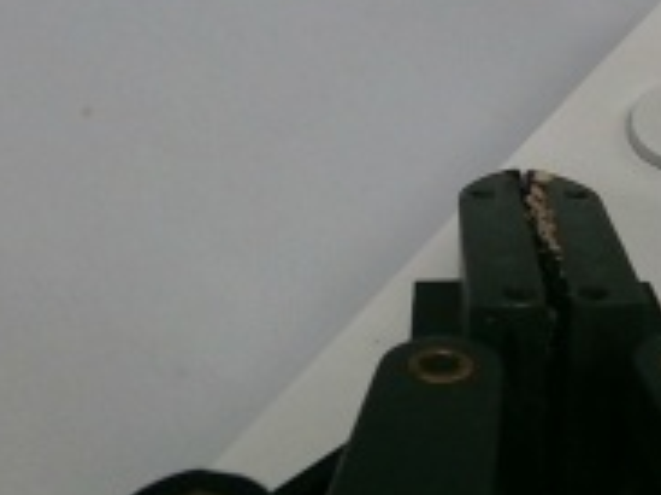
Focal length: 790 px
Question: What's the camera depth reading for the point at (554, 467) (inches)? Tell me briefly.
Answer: Roughly 3.1 inches from the viewpoint.

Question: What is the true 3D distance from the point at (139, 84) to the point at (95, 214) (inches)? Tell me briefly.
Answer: I get 1.3 inches.

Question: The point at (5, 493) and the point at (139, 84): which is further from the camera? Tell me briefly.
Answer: It's the point at (139, 84).

